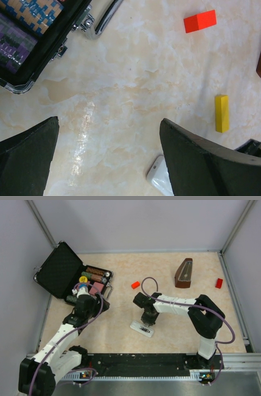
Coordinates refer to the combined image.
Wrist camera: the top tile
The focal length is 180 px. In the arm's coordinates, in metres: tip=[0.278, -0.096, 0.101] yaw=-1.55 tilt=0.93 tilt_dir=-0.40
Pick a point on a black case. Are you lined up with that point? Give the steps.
Black case: at (44, 53)
Where the gripper would land if it went straight down: (73, 111)
Gap right in the image ≈ -0.041 m
Gap up in the image ≈ 0.061 m
Image right, in the arm's axes = (cos(yaw), sin(yaw)) = (cos(-1.55), sin(-1.55)) = (0.021, -1.000)
Image up, in the arm's axes = (-sin(yaw), cos(yaw)) = (1.000, 0.021)
Move = gap right * image right + gap up * image up = -0.041 * (0.021, -1.000) + 0.061 * (1.000, 0.021) = (0.060, 0.042) m
New position = tip + move = (0.278, -0.096) + (0.060, 0.042) = (0.338, -0.054) m
Distance to move = sqrt(0.060^2 + 0.042^2) = 0.073 m
Lined up (within 0.02 m)? 0.073 >= 0.02, so no
